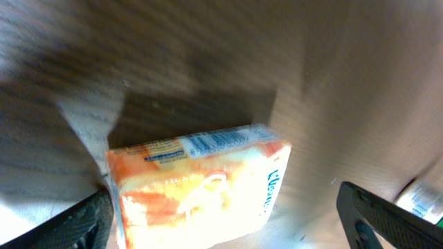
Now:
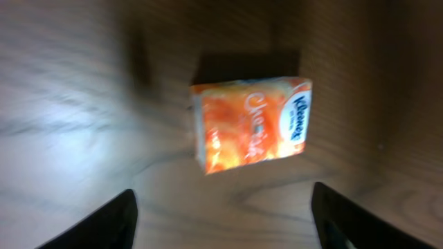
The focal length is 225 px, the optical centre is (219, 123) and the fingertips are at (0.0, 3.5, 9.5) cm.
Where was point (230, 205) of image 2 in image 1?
out of view
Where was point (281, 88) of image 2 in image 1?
[251, 162]
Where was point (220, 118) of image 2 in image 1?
[156, 221]
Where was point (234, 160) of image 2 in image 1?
out of view
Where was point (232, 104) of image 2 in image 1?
[177, 197]
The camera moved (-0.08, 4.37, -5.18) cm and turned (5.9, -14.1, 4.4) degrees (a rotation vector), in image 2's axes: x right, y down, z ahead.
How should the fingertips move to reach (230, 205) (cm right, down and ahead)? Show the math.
Same point in image 1: out of view, so can't triangulate
Depth: about 19.4 cm
Right of the camera = (x - centre x) * depth / focal length = (230 - 219) * 19.4 / 225 = 0.9 cm
Down from the camera = (y - centre y) * depth / focal length = (205 - 123) * 19.4 / 225 = 7.1 cm
From the fingertips = (right, down, depth) - fingertips = (0.9, 7.1, 19.4) - (0.0, 3.5, 9.5) = (0.9, 3.6, 9.9) cm
Between the fingers? no
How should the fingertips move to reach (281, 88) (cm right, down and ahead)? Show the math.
Same point in image 1: (251, 162)
Lens distortion: small
With the camera's turn undone = (251, 162) rotated by (-5.9, 14.1, -4.4) degrees = (317, 185)
Parallax in y = 185 - 88 = 97 px
Pixels from centre = 185 - 123 = 62 px
Depth = (focal length * move down - pixels from centre * move ahead) / parallax = (225 * 4.37 - 62 * (-5.18)) / 97 = (983.25 - (-321.16)) / 97 = 1304.41 / 97 = 13.4 cm
Right of the camera = (x - centre x) * depth / focal length = (281 - 219) * 13.4 / 225 = 3.7 cm
Down from the camera = (y - centre y) * depth / focal length = (88 - 123) * 13.4 / 225 = -2.1 cm
From the fingertips = (right, down, depth) - fingertips = (3.7, -2.1, 13.4) - (0.0, 3.5, 9.5) = (3.7, -5.6, 3.9) cm
Between the fingers? no
